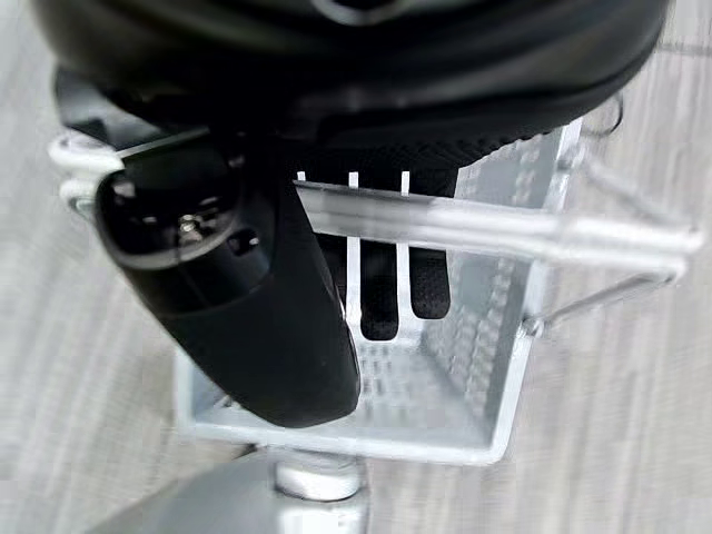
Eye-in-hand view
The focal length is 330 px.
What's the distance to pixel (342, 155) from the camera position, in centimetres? Roughly 7.0 cm.
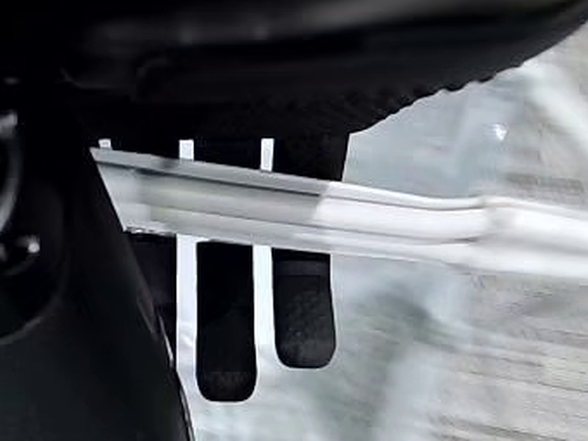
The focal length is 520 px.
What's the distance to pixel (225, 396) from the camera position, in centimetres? Roughly 12.3 cm.
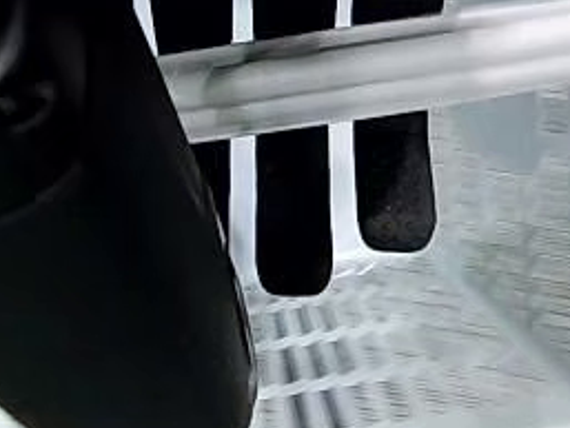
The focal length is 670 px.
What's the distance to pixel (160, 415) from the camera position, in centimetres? Roughly 9.0 cm.
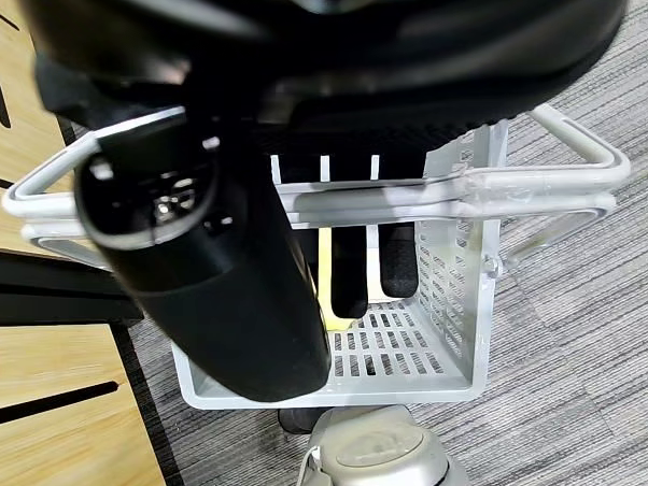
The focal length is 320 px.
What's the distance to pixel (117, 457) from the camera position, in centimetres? Roughly 43.9 cm.
